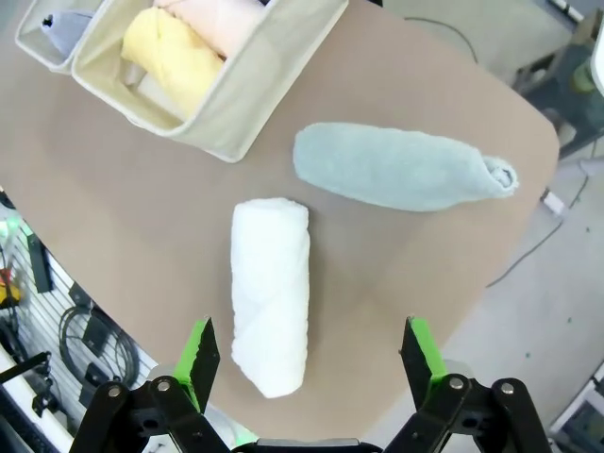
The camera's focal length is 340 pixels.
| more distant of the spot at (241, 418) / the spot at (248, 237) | the spot at (241, 418) |
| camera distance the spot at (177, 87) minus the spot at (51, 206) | -13.2 centimeters |
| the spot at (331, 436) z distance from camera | 43.6 centimeters |
